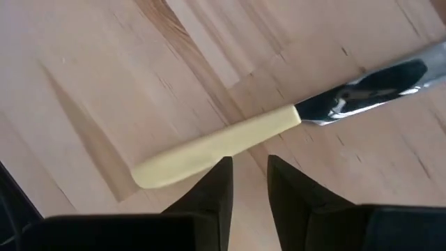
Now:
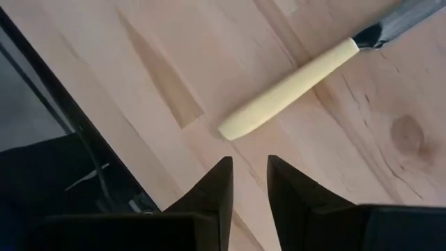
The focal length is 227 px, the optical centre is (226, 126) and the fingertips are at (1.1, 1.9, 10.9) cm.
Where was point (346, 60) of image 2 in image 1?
[287, 129]
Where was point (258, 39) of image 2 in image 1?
[194, 105]
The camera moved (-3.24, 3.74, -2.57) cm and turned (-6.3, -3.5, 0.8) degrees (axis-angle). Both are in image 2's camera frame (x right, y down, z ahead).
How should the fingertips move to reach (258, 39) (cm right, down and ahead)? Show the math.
Match in image 1: (194, 105)
Lens distortion: small
Corrected for the turn = (194, 105) rotated by (6.3, 3.5, -0.8) degrees = (207, 80)
Shift in x = 207 - 258 = -51 px
Pixels from centre = 207 - 226 = -19 px
Depth = (focal length * move right - pixels from centre * move ahead) / shift = (227 * (-3.24) - (-19) * (-2.57)) / (-51) = (-735.48 - 48.83) / (-51) = -784.31 / (-51) = 15.4 cm
Right of the camera = (x - centre x) * depth / focal length = (258 - 226) * 15.4 / 227 = 2.2 cm
Down from the camera = (y - centre y) * depth / focal length = (39 - 126) * 15.4 / 227 = -5.9 cm
Offset = (right, down, depth) - fingertips = (2.2, -5.9, 15.4) - (1.1, 1.9, 10.9) = (1.1, -7.8, 4.5) cm
Between the fingers? no
